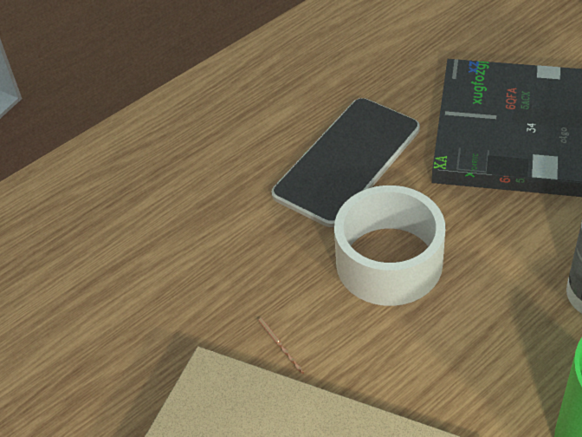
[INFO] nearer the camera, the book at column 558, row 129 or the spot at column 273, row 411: The spot at column 273, row 411
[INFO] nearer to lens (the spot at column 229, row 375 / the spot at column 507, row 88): The spot at column 229, row 375
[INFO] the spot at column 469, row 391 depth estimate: 78.2 cm
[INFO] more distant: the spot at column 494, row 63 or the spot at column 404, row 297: The spot at column 494, row 63
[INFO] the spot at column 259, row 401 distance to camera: 75.2 cm
